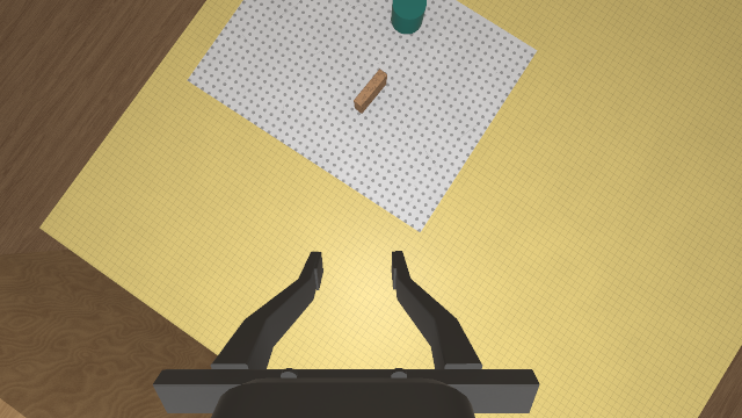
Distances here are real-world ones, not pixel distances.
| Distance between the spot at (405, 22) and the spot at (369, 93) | 122 mm |
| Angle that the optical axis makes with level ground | 87° |
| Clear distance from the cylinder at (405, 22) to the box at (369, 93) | 81 mm |
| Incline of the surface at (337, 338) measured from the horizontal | 0° |
